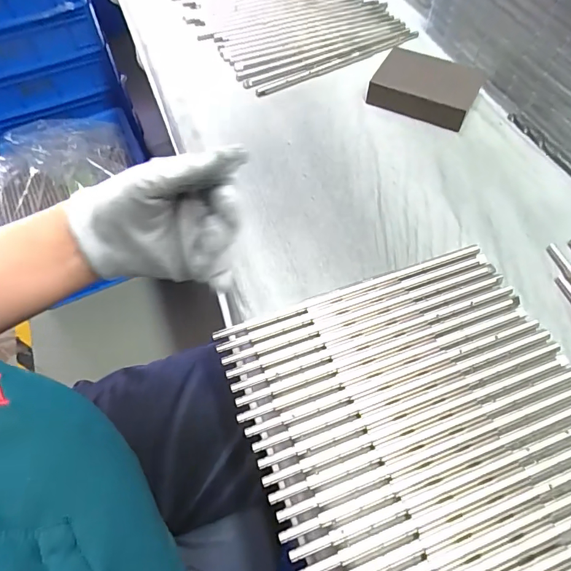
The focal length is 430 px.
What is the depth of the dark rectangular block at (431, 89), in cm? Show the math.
Endpoints: (376, 71), (474, 102)
Actual size ≈ 10.3 cm
Apparent size = √((474 - 376)² + (102 - 71)²) = 103 px
Distance from the camera = focal length · actual size / apparent size = 430 · 10.3 / 103 = 43.0 cm
